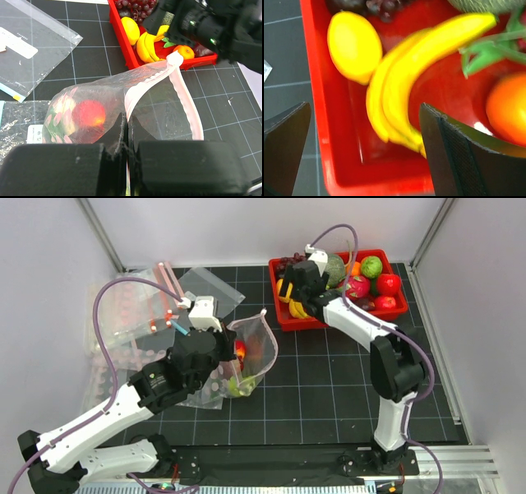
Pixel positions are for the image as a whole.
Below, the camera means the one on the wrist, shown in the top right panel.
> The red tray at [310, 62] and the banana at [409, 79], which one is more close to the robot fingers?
banana
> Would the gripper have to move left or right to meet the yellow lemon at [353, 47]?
left
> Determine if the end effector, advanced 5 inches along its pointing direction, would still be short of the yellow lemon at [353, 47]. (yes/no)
no
